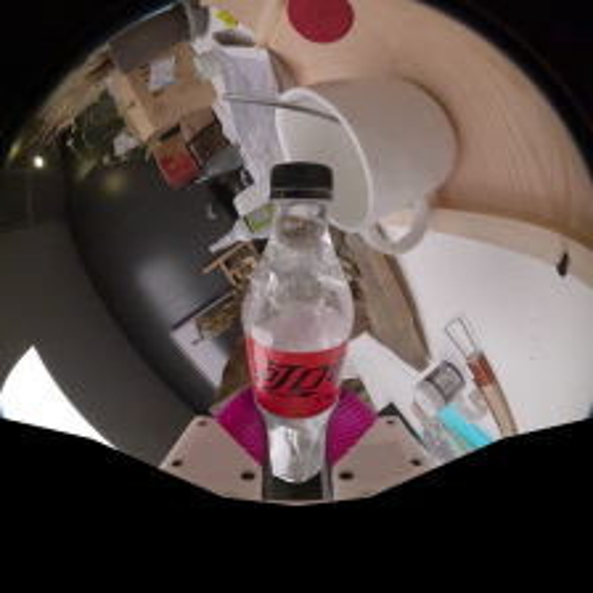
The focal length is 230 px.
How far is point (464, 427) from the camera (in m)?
0.245
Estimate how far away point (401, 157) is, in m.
0.078
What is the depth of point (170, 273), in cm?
207.4
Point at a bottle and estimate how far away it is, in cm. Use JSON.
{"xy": [297, 305], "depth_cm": 8.3}
